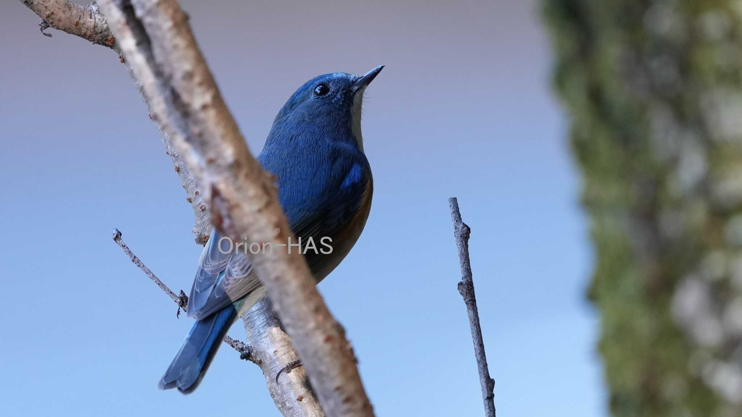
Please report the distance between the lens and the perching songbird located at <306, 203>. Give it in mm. 339
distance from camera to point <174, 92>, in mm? 189
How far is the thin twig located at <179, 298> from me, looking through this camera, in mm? 323
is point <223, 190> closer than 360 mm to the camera Yes
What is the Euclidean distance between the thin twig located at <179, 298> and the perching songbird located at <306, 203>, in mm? 55
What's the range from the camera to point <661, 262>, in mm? 170
